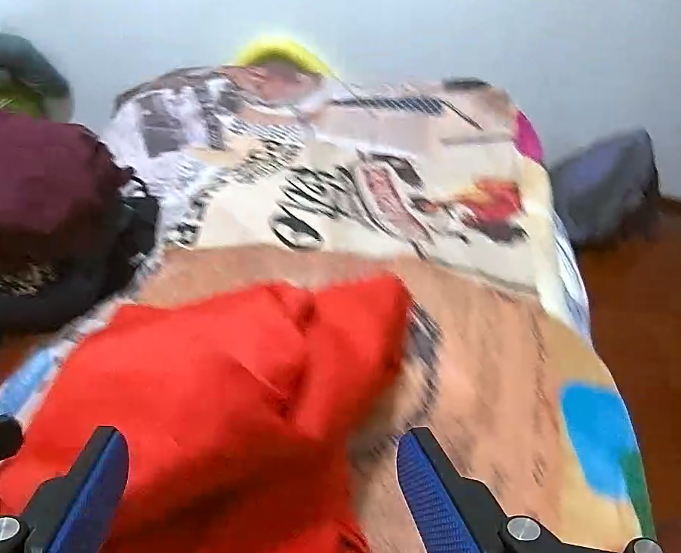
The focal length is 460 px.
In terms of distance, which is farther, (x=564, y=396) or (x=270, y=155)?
(x=270, y=155)

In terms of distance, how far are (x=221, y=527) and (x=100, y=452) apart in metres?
0.11

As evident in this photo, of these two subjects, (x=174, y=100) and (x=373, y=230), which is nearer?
(x=373, y=230)

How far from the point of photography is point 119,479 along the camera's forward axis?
9.4 cm

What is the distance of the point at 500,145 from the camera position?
0.71 metres

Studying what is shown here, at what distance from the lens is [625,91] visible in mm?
1320

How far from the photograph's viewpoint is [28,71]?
1.31 metres

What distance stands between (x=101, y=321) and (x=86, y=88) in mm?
1543

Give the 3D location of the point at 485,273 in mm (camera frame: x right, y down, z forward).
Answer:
(145, -5, 446)

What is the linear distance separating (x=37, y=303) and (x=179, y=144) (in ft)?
1.22

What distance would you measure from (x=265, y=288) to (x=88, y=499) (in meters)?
0.22

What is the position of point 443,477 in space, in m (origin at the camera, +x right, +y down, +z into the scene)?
(0.023, 0.042, 0.091)

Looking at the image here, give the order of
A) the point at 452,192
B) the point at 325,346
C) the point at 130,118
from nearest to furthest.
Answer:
the point at 325,346, the point at 452,192, the point at 130,118

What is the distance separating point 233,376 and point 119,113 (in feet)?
2.38

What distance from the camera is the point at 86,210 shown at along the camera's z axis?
0.39m

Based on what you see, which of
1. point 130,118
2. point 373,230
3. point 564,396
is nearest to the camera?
point 564,396

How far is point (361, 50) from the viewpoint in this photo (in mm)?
1405

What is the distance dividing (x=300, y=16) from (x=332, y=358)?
1.41 metres

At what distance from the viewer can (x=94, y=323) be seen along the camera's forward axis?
43.0 centimetres

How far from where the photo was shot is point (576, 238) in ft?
4.34

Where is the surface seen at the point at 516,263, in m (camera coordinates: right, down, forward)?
(0.198, -0.018, 0.495)

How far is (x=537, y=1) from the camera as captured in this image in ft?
3.92

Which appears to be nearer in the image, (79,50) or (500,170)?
(500,170)
